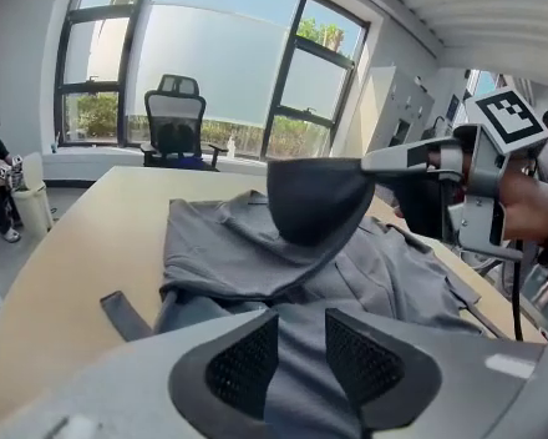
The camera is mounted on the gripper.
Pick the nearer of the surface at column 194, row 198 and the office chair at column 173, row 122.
The surface at column 194, row 198.
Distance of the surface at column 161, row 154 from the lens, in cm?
145.9 centimeters.
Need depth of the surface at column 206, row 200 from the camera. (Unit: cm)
42.4 centimeters.
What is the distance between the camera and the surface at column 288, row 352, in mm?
149 millimeters.
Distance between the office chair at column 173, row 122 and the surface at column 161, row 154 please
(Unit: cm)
28.0 centimeters.
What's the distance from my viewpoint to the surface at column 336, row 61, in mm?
1805 millimeters.
